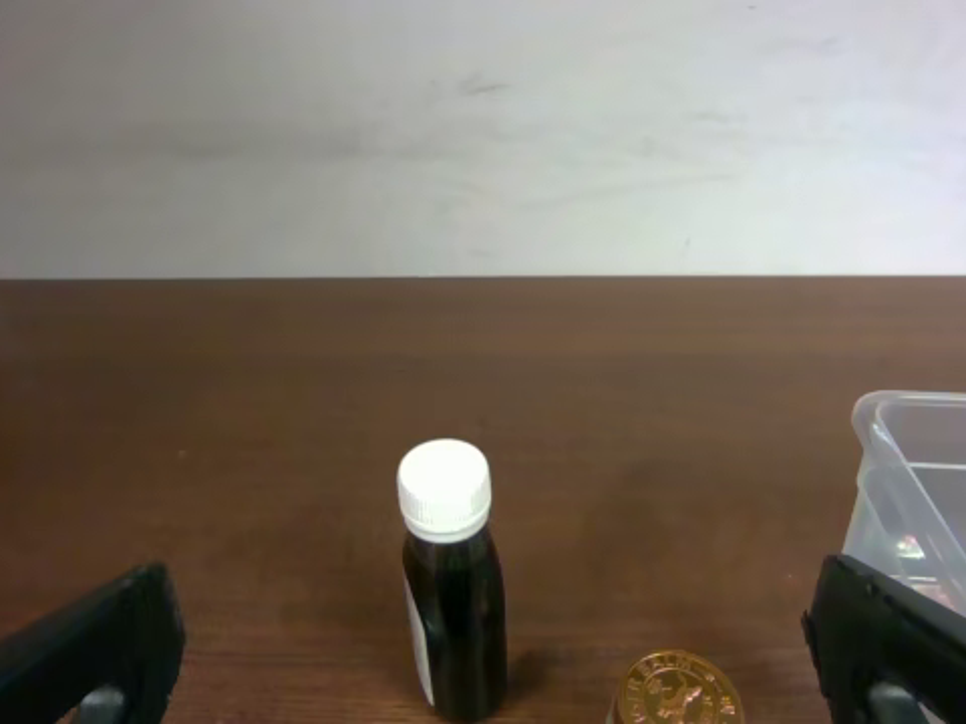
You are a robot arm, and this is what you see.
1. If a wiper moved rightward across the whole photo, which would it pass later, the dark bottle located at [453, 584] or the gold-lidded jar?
the gold-lidded jar
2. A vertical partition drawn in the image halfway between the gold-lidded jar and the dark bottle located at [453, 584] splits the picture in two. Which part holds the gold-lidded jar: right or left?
right
